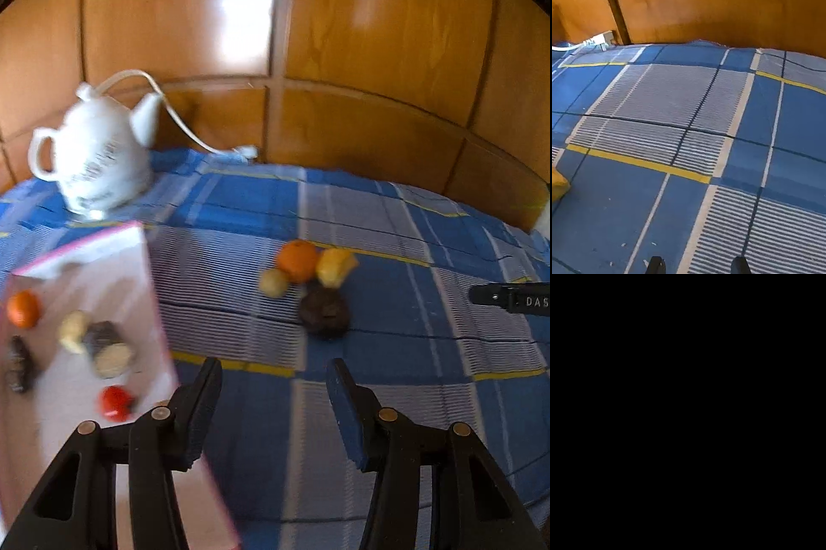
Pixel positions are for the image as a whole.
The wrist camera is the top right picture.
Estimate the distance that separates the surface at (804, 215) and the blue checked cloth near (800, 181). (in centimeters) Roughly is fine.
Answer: ~3 cm
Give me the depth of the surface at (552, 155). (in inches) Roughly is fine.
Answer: ~9 in
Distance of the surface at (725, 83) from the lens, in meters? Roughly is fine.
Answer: ~0.27 m
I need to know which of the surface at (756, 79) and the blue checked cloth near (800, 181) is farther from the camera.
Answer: the surface at (756, 79)
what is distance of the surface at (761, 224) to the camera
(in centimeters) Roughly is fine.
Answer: ~16 cm
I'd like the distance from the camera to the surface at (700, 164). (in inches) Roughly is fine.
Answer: ~8 in
